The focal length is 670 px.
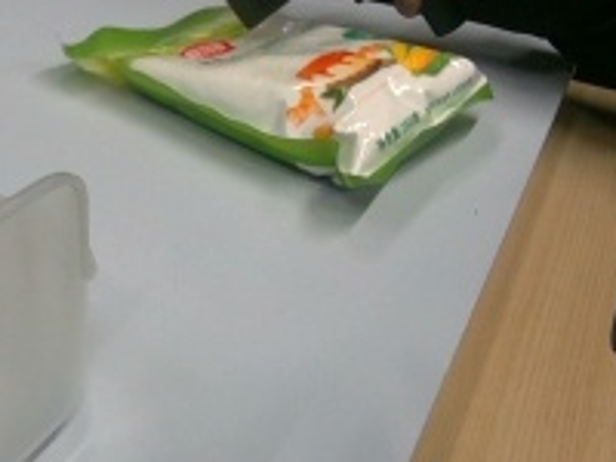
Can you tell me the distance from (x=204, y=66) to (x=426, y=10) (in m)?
0.171

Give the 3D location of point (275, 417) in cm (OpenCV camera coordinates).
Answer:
(-1.1, 5.7, 20.8)

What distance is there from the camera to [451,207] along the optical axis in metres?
0.316

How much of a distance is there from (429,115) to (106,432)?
0.695 ft

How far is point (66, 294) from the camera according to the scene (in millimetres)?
156

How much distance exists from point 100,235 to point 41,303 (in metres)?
0.121

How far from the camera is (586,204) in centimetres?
37.0

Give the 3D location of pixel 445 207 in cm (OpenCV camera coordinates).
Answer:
(6.1, -1.1, 31.5)

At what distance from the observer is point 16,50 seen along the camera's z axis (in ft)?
1.323

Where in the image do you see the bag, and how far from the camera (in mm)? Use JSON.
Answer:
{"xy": [297, 93], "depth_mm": 314}

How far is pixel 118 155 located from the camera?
12.47 inches

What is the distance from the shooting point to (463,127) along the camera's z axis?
0.383 metres

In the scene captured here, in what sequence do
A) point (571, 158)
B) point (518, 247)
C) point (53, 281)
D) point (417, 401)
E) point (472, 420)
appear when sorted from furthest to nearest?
point (571, 158) > point (518, 247) > point (472, 420) > point (417, 401) > point (53, 281)

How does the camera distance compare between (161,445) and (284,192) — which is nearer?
(161,445)

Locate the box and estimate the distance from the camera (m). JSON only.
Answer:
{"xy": [20, 287], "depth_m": 0.138}

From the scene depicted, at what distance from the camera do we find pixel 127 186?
0.973ft

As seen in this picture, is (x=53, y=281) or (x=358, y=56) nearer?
(x=53, y=281)

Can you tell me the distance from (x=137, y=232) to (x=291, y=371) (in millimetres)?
92

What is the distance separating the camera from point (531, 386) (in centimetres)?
26.1
